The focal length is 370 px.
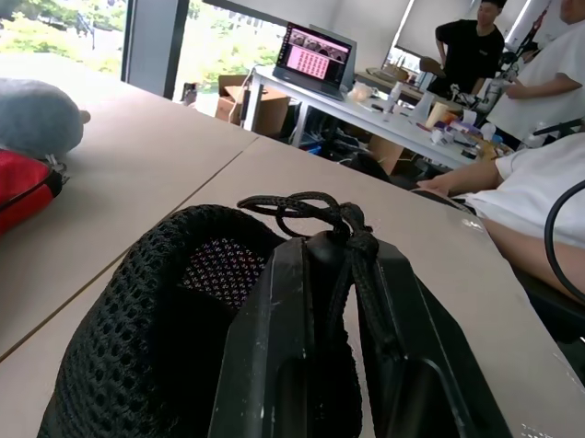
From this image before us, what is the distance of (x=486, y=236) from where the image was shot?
1.732 ft

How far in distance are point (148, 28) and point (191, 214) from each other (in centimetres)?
86.8

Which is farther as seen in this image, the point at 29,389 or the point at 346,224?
the point at 29,389

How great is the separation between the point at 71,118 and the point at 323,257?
0.972 ft

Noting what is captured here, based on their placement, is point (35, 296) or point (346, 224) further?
point (35, 296)

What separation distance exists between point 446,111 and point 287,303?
1.433 metres

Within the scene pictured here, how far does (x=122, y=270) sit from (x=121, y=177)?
247 mm

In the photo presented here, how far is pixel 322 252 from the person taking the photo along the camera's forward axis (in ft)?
0.287

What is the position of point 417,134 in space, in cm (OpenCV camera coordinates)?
(39.1, -26.4, 113.8)

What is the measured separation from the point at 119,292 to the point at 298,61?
3.546ft

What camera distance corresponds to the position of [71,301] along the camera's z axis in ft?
0.684

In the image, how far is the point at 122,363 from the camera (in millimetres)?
91

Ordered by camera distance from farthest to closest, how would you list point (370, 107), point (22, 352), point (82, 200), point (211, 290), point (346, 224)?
point (370, 107) → point (82, 200) → point (22, 352) → point (211, 290) → point (346, 224)

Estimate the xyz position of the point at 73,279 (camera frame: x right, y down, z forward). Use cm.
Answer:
(-13.4, 3.7, 22.1)

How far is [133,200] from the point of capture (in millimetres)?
309

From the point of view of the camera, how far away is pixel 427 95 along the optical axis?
4.242 ft

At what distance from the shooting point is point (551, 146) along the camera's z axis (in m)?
0.833

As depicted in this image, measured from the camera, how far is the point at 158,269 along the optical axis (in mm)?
107

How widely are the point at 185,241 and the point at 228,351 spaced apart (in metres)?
0.060

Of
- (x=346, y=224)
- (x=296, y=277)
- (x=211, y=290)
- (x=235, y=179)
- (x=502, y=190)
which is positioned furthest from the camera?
(x=502, y=190)

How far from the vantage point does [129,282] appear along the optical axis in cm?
10.7

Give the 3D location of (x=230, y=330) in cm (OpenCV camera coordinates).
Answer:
(-1.2, 2.2, 7.1)

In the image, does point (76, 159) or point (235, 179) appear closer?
point (76, 159)
